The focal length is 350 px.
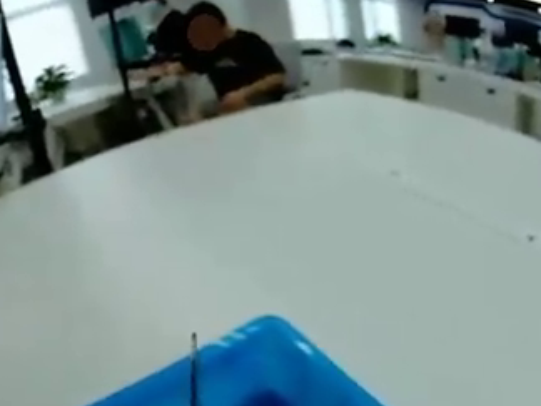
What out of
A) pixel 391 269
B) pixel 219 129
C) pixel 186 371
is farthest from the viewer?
pixel 219 129

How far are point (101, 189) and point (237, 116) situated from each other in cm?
43.4

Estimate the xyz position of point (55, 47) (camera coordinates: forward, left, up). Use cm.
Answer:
(304.5, 214.3, 180.5)

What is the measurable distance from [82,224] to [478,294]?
42.8cm

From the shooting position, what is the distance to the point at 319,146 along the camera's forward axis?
58.3 cm

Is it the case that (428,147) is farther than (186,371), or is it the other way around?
(428,147)

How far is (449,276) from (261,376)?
19.4 centimetres

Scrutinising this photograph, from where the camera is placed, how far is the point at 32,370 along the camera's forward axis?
0.19m

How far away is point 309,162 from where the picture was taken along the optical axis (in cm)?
51.7

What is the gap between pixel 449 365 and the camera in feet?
0.64

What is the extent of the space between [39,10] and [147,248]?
3979 mm

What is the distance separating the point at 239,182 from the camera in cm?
45.8

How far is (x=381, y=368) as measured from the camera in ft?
0.65

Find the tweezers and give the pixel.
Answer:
[192, 400]

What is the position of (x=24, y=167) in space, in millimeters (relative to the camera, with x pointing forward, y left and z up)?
(1639, 1355, 256)

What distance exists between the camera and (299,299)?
10.11 inches

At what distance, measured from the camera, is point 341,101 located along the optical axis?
94.8 centimetres

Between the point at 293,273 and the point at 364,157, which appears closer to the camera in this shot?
the point at 293,273
